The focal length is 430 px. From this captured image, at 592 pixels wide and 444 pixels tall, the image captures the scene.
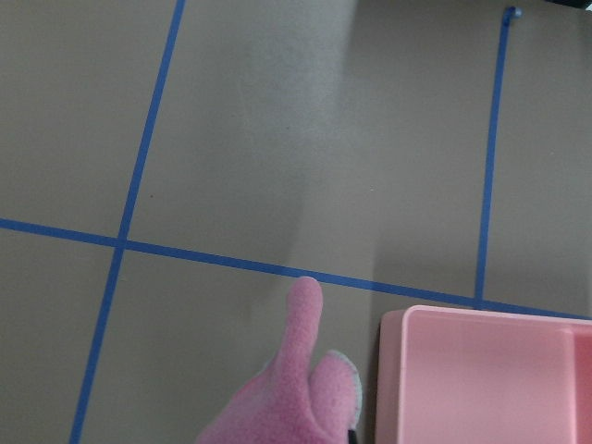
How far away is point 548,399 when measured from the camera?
0.469m

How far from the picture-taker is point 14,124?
0.474 meters

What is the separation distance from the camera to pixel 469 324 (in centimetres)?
47.5

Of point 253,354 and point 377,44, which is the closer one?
point 253,354

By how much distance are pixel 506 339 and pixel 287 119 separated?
35.1 centimetres

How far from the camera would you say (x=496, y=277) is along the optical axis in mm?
489

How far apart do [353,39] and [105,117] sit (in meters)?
0.307

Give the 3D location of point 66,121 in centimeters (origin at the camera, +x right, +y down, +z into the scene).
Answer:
(-25.9, -11.1, 47.9)

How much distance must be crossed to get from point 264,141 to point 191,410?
0.300 meters

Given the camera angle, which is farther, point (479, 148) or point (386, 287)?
point (479, 148)

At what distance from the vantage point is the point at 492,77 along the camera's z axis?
53.0 cm

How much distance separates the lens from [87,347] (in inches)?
17.42

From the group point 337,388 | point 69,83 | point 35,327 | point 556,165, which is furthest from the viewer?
point 556,165

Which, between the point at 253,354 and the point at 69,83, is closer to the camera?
the point at 253,354

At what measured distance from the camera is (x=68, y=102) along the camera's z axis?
48.3 cm

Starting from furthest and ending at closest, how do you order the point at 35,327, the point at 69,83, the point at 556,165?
the point at 556,165 > the point at 69,83 > the point at 35,327

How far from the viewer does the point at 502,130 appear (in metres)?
0.520

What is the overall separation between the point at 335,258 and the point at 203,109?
228 mm

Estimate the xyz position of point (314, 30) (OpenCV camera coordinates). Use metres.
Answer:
(0.021, -0.233, 0.522)

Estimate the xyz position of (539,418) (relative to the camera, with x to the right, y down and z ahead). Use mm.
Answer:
(265, 216, 465)

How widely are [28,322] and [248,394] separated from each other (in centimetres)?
36.0

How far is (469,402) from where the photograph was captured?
18.16 inches

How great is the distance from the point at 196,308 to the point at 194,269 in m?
0.042
